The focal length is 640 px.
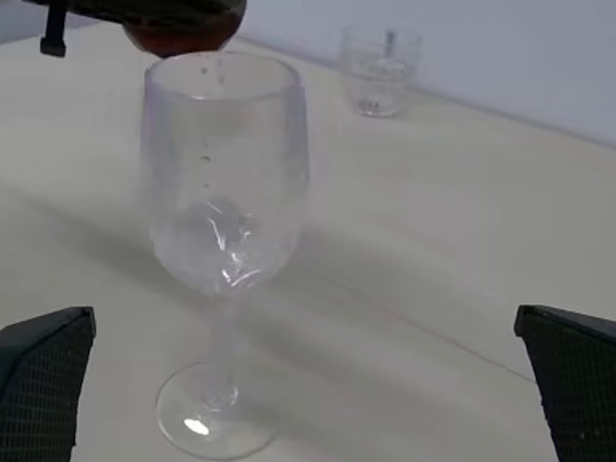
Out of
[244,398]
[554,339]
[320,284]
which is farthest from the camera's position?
[320,284]

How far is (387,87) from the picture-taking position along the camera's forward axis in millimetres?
670

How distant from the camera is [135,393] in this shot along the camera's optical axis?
0.301m

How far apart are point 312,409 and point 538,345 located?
8.68 inches

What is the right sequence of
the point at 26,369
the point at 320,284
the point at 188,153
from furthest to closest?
the point at 320,284
the point at 188,153
the point at 26,369

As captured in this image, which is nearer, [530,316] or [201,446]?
[530,316]

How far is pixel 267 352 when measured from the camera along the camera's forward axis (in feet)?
1.116

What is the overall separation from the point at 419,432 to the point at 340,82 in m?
0.539

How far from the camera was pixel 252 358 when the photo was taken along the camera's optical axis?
33.5cm

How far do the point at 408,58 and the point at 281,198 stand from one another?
47.4 cm

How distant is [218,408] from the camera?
300 millimetres

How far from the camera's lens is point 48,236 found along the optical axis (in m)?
0.417

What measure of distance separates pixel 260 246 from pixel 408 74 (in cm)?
47.1

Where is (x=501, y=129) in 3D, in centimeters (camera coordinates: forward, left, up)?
(68.4, -19.9, 10.5)

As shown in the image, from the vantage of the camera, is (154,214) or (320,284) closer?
(154,214)

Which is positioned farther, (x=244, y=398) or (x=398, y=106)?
(x=398, y=106)

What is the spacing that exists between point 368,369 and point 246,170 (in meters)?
0.154

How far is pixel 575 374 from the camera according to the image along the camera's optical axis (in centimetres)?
9.1

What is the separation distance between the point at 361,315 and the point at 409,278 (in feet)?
0.182

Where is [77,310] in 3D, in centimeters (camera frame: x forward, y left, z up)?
(9.3, 3.5, -1.2)

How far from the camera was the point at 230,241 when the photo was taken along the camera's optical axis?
244 millimetres

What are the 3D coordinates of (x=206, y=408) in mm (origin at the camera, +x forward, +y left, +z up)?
(299, 50, -86)

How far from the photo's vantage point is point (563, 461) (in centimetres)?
9.2
